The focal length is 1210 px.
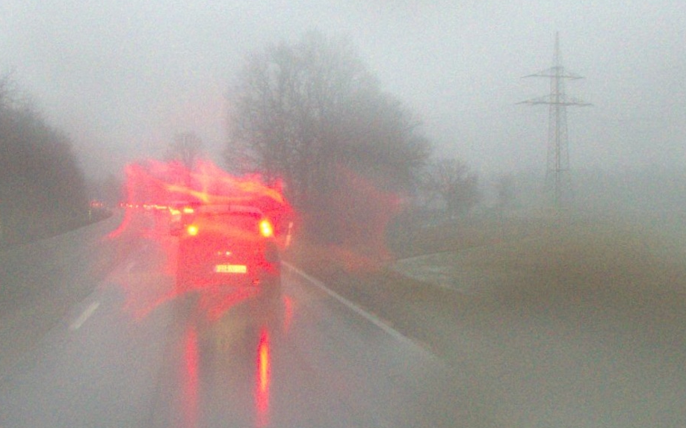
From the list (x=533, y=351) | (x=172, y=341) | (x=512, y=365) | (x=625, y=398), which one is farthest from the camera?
(x=172, y=341)

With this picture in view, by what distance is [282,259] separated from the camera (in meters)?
18.2

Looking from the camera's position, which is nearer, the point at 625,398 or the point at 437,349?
the point at 625,398

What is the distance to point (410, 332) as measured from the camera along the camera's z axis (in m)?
14.7

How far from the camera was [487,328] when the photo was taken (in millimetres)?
14536

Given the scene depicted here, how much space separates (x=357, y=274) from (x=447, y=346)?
12.0 m

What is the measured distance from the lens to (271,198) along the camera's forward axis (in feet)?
59.6

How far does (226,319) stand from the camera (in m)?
18.1

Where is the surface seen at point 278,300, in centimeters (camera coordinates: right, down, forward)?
(-97, 124, 1815)

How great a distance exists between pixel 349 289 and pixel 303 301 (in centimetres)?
309

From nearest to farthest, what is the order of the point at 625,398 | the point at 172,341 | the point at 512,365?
1. the point at 625,398
2. the point at 512,365
3. the point at 172,341

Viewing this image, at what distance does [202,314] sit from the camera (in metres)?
18.0

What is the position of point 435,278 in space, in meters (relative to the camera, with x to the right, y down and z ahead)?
(1.71, 1.16, 22.81)

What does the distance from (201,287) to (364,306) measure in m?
2.46

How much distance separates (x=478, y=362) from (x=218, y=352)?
6932 mm

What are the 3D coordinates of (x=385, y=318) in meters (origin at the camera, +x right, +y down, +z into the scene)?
(0.57, 1.36, 16.56)

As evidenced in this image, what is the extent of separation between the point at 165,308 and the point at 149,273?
543 millimetres

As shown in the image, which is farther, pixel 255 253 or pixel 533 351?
pixel 255 253

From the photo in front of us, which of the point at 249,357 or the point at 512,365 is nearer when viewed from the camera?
the point at 512,365

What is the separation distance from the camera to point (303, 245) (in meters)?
18.2

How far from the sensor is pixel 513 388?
406 inches

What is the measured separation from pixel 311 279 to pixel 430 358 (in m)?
5.75

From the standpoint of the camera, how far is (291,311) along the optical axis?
18.2 metres
